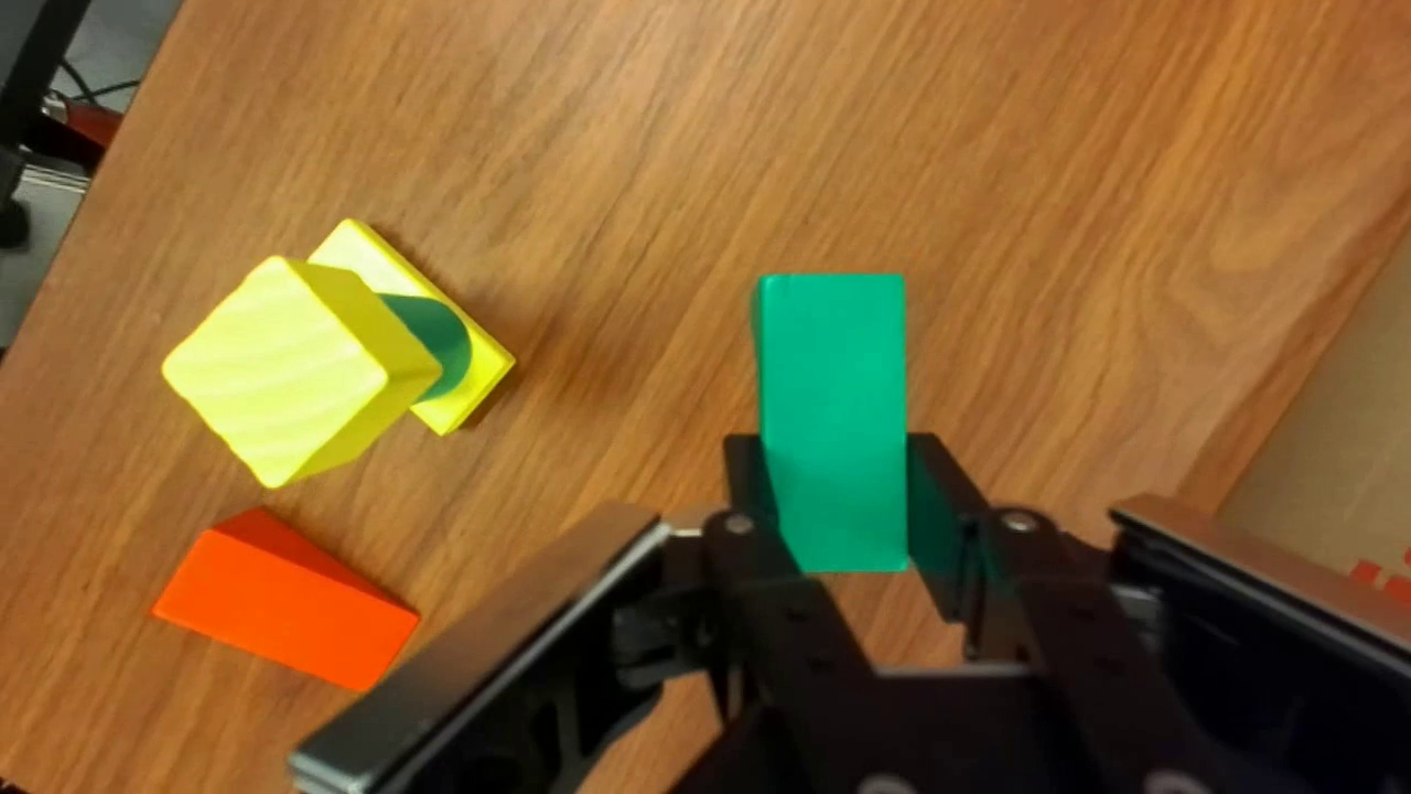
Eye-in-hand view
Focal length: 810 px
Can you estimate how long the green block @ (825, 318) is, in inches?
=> I'd say 2.2 inches.
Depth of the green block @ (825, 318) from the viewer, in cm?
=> That's 15.4 centimetres.
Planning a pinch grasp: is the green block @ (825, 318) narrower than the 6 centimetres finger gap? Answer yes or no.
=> Yes
